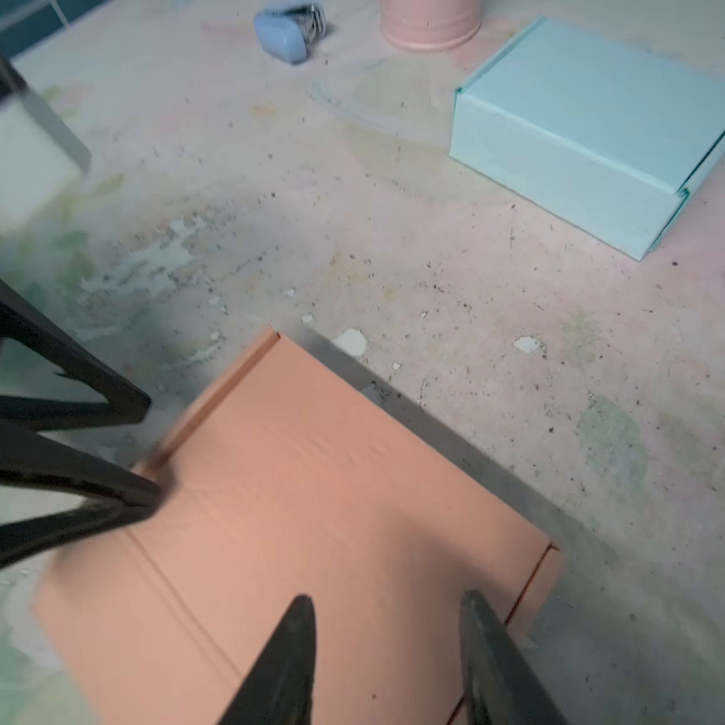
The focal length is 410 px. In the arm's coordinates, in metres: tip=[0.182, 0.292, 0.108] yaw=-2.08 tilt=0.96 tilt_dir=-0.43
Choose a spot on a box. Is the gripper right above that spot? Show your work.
Box: at (591, 124)
Spot straight below the gripper: (395, 613)
Error right in the image ≈ 0.120 m
Error up in the image ≈ 0.238 m
Image right, in the arm's axes = (cos(yaw), sin(yaw)) = (cos(-2.08), sin(-2.08)) = (-0.487, -0.873)
Image up, in the arm's axes = (-sin(yaw), cos(yaw)) = (0.873, -0.487)
Move = error right * image right + error up * image up = 0.120 * (-0.487, -0.873) + 0.238 * (0.873, -0.487) = (0.149, -0.221) m
New position = tip + move = (0.182, 0.292) + (0.149, -0.221) = (0.331, 0.071) m
Distance to move = sqrt(0.149^2 + (-0.221)^2) = 0.267 m
Lined up (within 0.02 m)? 0.267 >= 0.02, so no
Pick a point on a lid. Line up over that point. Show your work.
Lid: at (628, 104)
Spot straight below the gripper: (395, 613)
Error right in the image ≈ 0.146 m
Error up in the image ≈ 0.254 m
Image right, in the arm's axes = (cos(yaw), sin(yaw)) = (cos(-2.08), sin(-2.08)) = (-0.487, -0.873)
Image up, in the arm's axes = (-sin(yaw), cos(yaw)) = (0.873, -0.487)
Move = error right * image right + error up * image up = 0.146 * (-0.487, -0.873) + 0.254 * (0.873, -0.487) = (0.151, -0.251) m
New position = tip + move = (0.182, 0.292) + (0.151, -0.251) = (0.333, 0.041) m
Distance to move = sqrt(0.151^2 + (-0.251)^2) = 0.293 m
Lined up already (within 0.02 m)? 0.293 >= 0.02, so no
